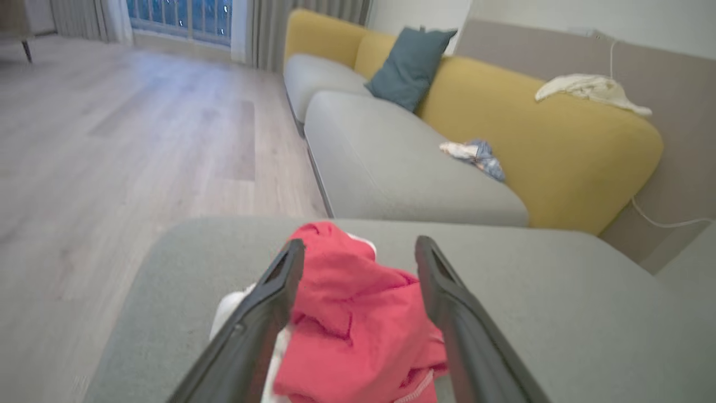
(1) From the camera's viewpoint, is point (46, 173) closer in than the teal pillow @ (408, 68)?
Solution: Yep
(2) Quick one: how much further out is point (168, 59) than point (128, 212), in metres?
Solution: 1.641 m
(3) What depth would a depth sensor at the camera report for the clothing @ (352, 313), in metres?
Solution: 0.243 m
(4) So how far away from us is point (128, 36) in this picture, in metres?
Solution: 2.689 m
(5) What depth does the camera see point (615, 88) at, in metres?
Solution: 0.907 m
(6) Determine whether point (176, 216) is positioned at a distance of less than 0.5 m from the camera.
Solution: Nope
